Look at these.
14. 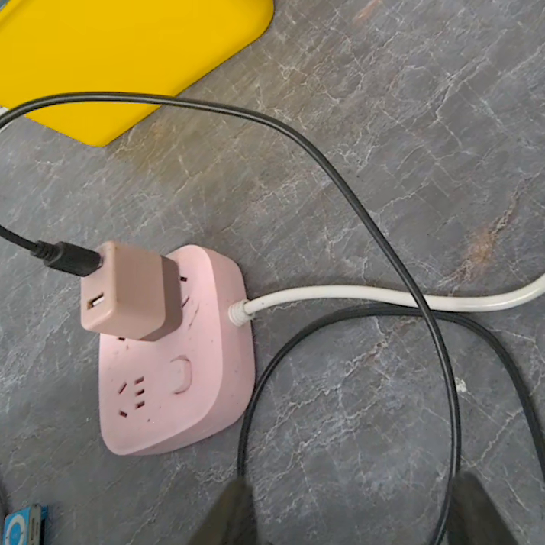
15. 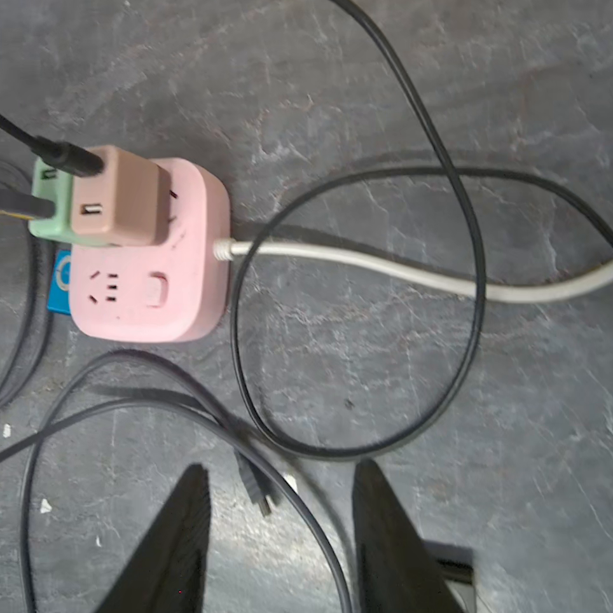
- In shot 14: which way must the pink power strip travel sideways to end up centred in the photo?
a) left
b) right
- b
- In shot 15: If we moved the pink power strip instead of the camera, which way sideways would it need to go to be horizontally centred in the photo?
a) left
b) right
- b
